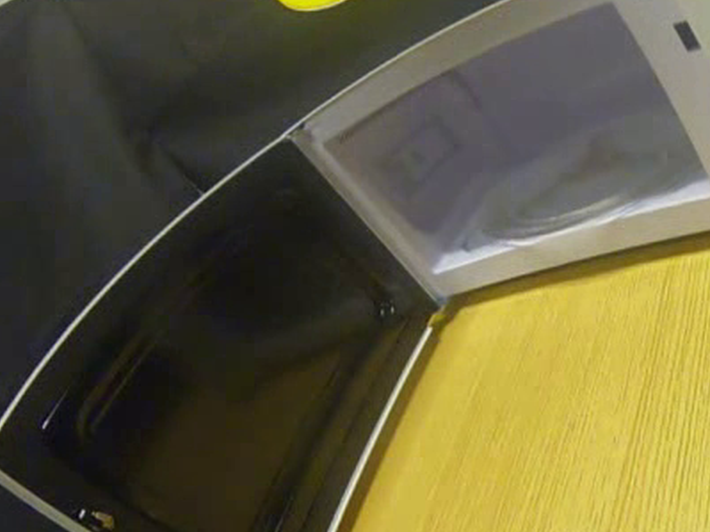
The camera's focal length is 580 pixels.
point (591, 15) / the microwave near (597, 120) distance = 101 millimeters
point (541, 40) depth estimate = 325 millimeters
point (452, 93) z-depth = 393 millimeters
lens-to-point (232, 449) distance = 357 millimeters
